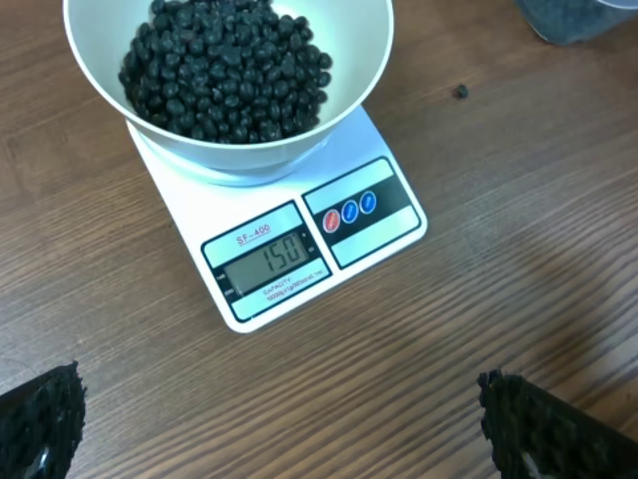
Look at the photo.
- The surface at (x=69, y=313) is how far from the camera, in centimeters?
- 26.0 centimeters
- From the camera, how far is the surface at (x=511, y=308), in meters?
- 0.313 meters
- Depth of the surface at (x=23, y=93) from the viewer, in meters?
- 0.291 meters
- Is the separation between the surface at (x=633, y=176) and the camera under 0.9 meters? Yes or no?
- yes
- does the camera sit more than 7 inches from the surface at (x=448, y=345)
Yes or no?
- yes
